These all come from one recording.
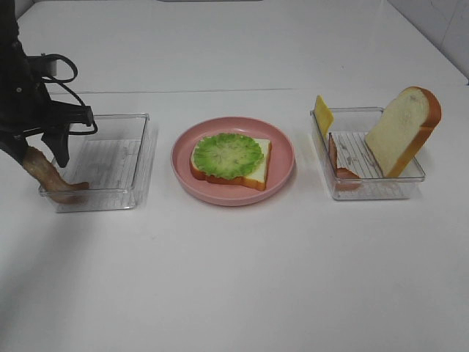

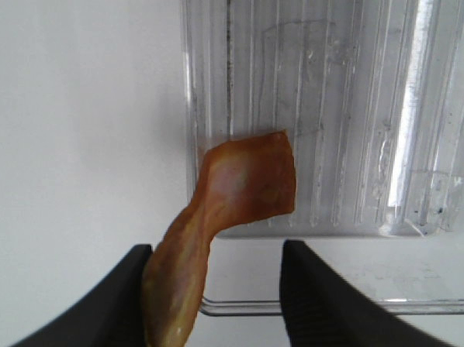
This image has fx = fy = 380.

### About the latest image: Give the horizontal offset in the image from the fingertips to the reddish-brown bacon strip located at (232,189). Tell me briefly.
Close to 0.4 inches to the right.

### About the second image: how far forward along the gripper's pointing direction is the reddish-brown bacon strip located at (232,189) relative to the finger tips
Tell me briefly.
Approx. 2.7 inches.

